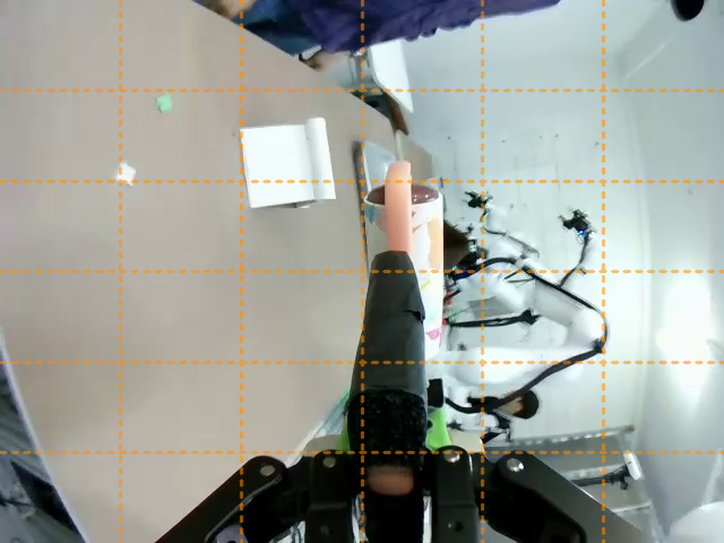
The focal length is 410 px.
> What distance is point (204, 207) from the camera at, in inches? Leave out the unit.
16.2
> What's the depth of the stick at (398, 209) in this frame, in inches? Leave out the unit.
7.1
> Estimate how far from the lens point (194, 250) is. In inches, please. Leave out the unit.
15.4
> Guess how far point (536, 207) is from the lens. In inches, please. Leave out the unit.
143.8
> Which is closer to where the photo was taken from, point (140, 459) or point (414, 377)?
point (414, 377)
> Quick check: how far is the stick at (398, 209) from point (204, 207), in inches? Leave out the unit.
11.8
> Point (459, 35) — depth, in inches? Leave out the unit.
123.4
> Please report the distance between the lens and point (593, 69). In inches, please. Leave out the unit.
124.6
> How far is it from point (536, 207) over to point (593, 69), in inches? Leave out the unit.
59.9
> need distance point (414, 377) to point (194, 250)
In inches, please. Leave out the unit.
13.7
